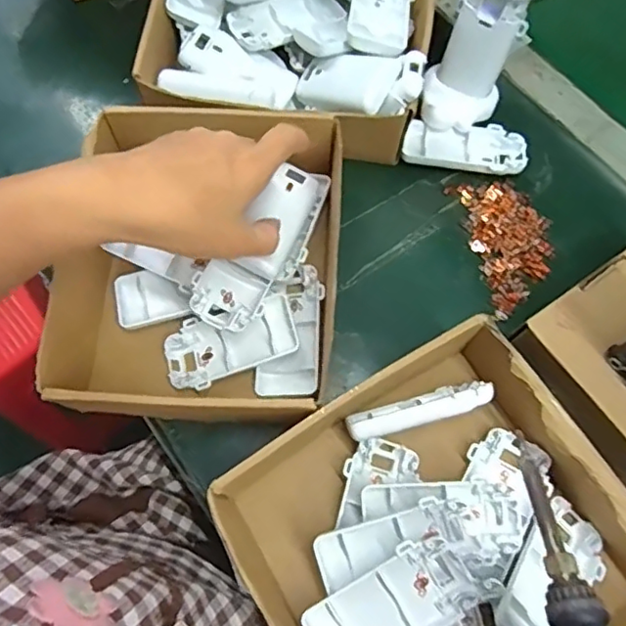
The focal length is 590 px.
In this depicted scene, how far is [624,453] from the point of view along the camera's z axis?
38.3cm

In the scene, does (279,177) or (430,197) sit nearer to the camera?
(279,177)

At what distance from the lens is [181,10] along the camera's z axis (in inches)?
18.18

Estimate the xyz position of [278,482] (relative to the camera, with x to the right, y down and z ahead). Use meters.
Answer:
(-0.024, 0.114, 0.403)

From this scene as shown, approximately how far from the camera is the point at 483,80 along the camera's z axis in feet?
1.519

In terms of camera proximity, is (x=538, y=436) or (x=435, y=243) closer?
(x=538, y=436)

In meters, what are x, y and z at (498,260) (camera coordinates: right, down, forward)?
(0.138, -0.040, 0.451)

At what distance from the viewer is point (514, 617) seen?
34.0 centimetres

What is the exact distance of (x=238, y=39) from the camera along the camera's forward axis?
461 millimetres

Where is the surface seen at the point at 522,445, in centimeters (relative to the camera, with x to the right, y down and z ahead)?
(13.6, 8.6, 39.7)

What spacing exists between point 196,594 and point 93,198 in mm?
230

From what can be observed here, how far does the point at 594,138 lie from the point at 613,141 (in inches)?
0.57

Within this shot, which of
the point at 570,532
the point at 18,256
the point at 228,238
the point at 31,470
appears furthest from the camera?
the point at 31,470

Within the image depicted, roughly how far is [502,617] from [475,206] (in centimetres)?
28.1

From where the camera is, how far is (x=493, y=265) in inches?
17.72

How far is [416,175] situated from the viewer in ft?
1.567

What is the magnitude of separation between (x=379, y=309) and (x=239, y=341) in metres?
0.107

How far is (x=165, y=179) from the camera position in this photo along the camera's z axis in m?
0.318

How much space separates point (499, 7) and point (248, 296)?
26.7 cm

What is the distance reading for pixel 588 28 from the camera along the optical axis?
543mm

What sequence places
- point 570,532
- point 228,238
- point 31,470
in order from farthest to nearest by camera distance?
point 31,470 → point 570,532 → point 228,238

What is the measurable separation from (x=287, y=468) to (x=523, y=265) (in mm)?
229
